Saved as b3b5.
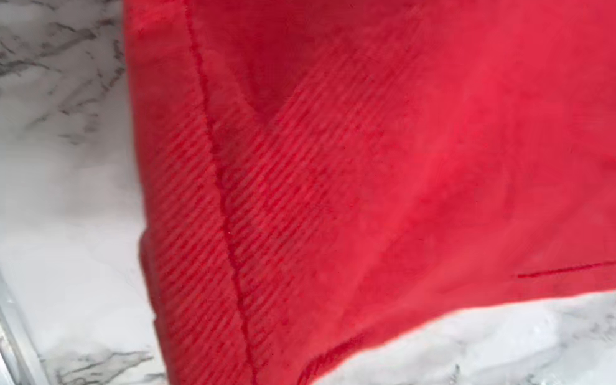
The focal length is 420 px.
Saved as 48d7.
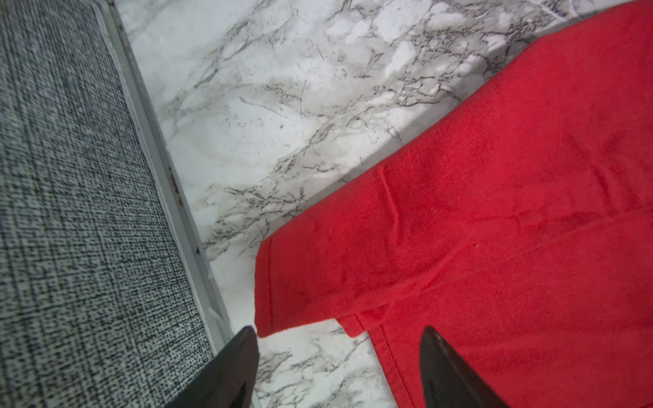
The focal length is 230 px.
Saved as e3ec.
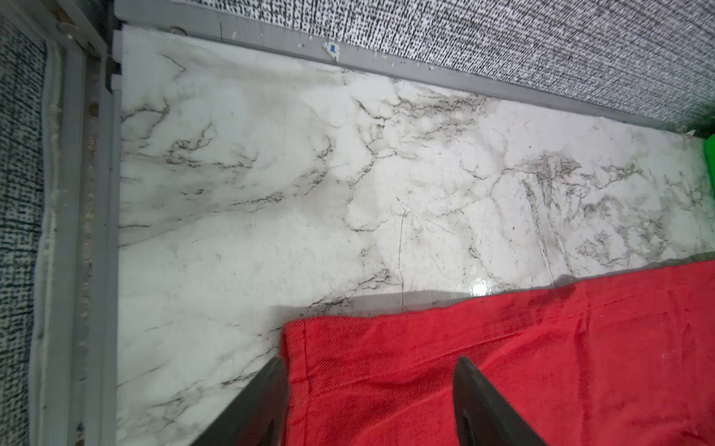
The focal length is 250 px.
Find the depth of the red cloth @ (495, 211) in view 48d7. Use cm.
17.9
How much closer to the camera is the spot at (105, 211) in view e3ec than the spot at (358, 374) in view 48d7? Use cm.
5.2
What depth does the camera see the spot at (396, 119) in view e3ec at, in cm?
22.0
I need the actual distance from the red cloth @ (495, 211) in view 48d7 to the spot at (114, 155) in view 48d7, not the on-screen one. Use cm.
37.8
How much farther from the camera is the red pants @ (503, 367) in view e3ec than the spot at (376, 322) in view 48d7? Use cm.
5.2
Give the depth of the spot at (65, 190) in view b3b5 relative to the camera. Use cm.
13.1
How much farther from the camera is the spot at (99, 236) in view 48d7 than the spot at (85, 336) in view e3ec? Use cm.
6.6
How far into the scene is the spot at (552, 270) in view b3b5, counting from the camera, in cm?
20.2
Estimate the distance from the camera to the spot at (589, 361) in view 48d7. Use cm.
17.7
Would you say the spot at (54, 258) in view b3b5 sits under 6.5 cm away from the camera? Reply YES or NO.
NO
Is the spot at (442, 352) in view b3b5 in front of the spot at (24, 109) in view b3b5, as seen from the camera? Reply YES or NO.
NO
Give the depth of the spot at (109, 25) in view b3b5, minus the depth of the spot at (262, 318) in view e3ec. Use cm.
-4.1
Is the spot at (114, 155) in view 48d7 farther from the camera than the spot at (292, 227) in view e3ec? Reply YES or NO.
YES
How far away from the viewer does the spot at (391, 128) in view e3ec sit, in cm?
21.7
